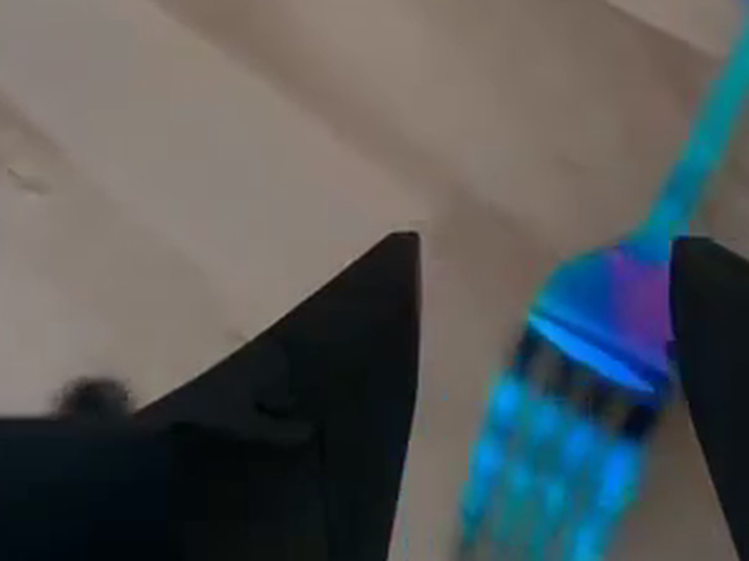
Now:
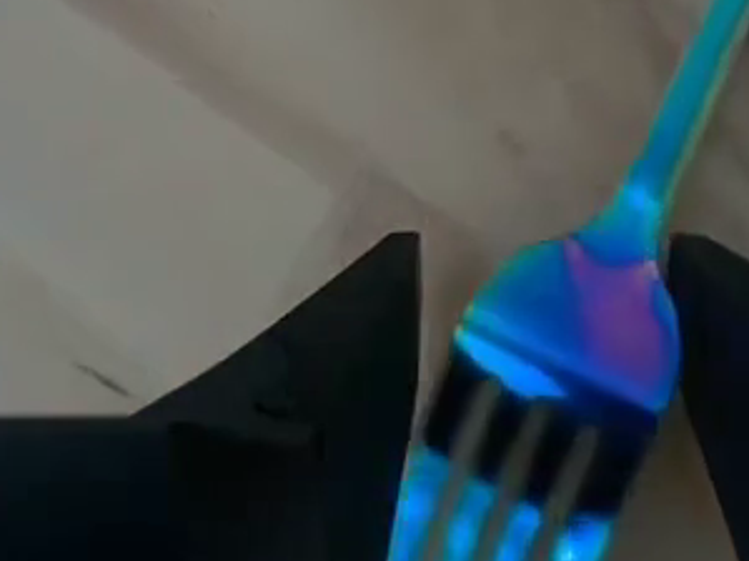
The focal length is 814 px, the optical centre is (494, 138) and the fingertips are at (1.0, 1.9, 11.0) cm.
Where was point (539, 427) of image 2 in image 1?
[587, 379]
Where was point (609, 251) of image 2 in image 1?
[649, 254]
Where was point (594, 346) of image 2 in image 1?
[632, 330]
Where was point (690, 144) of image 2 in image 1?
[714, 168]
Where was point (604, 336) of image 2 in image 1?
[639, 323]
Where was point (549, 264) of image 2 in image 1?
[600, 262]
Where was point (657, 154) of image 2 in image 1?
[687, 175]
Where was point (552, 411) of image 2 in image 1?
[600, 377]
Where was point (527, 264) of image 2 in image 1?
[582, 262]
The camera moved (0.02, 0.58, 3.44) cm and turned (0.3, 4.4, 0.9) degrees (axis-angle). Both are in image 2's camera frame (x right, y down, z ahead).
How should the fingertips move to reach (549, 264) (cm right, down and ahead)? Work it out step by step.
In image 1: (600, 262)
Lens distortion: small, but the parallax is too slight for a reliable depth
Estimated depth: about 9.8 cm
Right of the camera = (x - centre x) * depth / focal length = (549 - 494) * 9.8 / 814 = 0.7 cm
Down from the camera = (y - centre y) * depth / focal length = (264 - 138) * 9.8 / 814 = 1.5 cm
From the fingertips = (right, down, depth) - fingertips = (0.7, 1.5, 9.8) - (1.0, 1.9, 11.0) = (-0.3, -0.4, -1.2) cm
Would the fingertips close on that exact spot? yes
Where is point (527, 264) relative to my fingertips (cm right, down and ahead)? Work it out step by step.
In image 1: (582, 262)
Lens distortion: small
Corrected for the turn = (582, 262) rotated by (-0.3, -4.4, -0.9) degrees = (521, 265)
Shift in x = 521 - 527 = -6 px, too small to triangulate
Estimated depth: about 9.8 cm
Right of the camera = (x - centre x) * depth / focal length = (527 - 494) * 9.8 / 814 = 0.4 cm
Down from the camera = (y - centre y) * depth / focal length = (264 - 138) * 9.8 / 814 = 1.5 cm
From the fingertips = (right, down, depth) - fingertips = (0.4, 1.5, 9.8) - (1.0, 1.9, 11.0) = (-0.6, -0.4, -1.2) cm
Would the fingertips close on that exact spot? yes
